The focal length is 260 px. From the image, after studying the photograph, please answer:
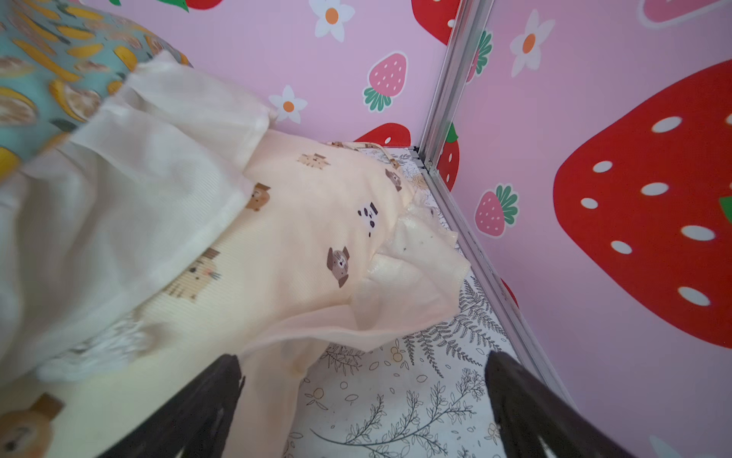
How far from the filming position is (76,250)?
108 millimetres

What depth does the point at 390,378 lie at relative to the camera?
0.236m

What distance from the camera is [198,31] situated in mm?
365

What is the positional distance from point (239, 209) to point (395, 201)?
0.186 meters

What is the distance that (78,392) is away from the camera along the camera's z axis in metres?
0.101

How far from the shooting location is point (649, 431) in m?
0.215

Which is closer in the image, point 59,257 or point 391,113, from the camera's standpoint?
point 59,257

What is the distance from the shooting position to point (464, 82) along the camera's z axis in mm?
424

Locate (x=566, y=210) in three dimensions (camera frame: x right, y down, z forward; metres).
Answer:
(0.226, -0.016, 0.283)

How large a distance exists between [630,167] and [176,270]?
350 mm

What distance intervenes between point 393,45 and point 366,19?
0.052m

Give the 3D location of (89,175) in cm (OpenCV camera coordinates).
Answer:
(-12.0, -2.1, 11.3)

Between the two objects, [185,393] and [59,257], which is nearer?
[185,393]

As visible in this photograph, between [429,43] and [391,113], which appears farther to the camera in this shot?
[391,113]

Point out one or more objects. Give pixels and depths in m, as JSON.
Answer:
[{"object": "pale ruffle", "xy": [138, 189], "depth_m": 0.129}, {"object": "small-animal pillowcase", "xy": [317, 222], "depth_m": 0.194}]

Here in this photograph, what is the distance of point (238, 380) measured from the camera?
97mm

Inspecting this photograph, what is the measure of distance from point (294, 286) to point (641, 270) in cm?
28.7

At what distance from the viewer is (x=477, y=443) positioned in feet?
0.693
